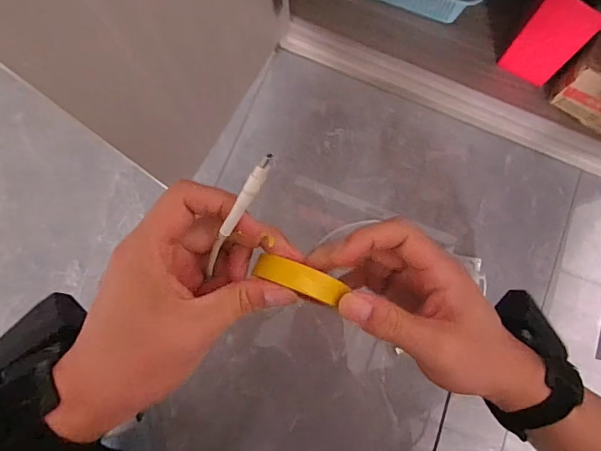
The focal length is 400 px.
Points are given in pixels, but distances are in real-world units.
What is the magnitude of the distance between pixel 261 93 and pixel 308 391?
1.660 feet

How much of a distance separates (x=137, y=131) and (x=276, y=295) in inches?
10.53

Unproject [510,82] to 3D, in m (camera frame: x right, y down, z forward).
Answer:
(0.344, -0.232, 0.626)

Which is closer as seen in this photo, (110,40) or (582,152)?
(110,40)

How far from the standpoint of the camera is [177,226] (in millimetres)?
234

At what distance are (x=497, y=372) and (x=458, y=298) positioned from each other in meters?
0.059

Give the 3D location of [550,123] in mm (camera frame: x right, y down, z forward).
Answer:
(420, -172, 637)

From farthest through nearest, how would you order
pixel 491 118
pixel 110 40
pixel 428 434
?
1. pixel 491 118
2. pixel 428 434
3. pixel 110 40

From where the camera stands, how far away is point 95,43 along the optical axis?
0.316m

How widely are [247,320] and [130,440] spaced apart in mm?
228

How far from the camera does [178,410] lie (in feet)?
2.100

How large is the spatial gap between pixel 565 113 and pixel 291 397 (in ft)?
2.057

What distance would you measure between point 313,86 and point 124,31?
16.70 inches

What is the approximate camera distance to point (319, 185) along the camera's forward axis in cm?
69.7

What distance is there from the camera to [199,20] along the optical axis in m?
0.420

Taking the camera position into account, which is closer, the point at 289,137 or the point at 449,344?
the point at 449,344

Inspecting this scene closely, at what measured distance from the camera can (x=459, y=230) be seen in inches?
26.89

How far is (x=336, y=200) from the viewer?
69.2 cm

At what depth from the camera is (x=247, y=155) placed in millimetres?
705

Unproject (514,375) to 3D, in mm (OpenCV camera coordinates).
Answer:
(144, 100, 255)

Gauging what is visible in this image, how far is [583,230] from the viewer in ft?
2.268

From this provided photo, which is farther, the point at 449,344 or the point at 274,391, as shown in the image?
the point at 274,391

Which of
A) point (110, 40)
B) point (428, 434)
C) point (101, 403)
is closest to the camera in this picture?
point (101, 403)
